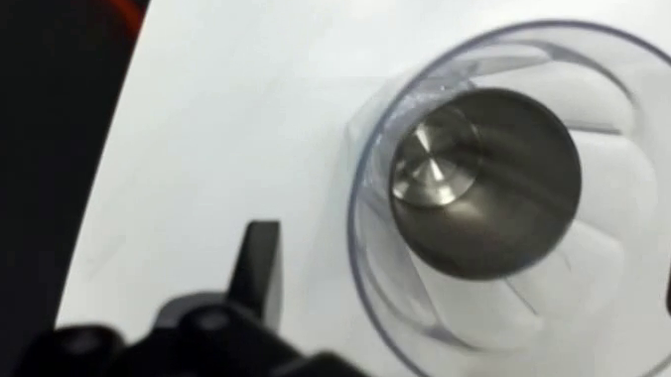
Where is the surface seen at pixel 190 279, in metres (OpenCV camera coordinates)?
(-0.064, 0.040, 0.325)

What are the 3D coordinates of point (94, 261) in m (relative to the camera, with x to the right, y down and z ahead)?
(-0.105, 0.032, 0.322)

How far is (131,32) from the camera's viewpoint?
0.60 meters

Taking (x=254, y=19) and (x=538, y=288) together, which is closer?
(x=254, y=19)

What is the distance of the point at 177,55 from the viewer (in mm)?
309

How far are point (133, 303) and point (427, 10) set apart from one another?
0.18 m

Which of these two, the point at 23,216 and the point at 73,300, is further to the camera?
the point at 23,216

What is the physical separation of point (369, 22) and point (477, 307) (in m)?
0.14

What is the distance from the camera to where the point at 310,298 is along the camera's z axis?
12.93 inches

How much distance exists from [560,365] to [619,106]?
0.389 feet

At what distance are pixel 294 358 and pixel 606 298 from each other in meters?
0.26

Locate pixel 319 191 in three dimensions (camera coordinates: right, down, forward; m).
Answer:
(-0.007, 0.001, 0.321)

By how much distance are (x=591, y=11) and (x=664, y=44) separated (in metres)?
0.04

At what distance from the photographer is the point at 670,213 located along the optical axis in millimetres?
326

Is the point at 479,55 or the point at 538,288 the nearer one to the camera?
the point at 479,55

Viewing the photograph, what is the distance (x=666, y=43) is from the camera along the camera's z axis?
315mm

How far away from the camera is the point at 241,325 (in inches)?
4.53

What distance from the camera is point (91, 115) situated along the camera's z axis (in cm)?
61.4

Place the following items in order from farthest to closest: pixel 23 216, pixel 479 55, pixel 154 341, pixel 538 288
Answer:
pixel 23 216 > pixel 538 288 > pixel 479 55 > pixel 154 341

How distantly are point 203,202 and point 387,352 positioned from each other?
107mm

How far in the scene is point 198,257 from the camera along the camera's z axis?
323mm

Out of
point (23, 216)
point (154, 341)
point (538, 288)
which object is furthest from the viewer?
point (23, 216)

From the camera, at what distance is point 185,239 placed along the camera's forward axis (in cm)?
32.2
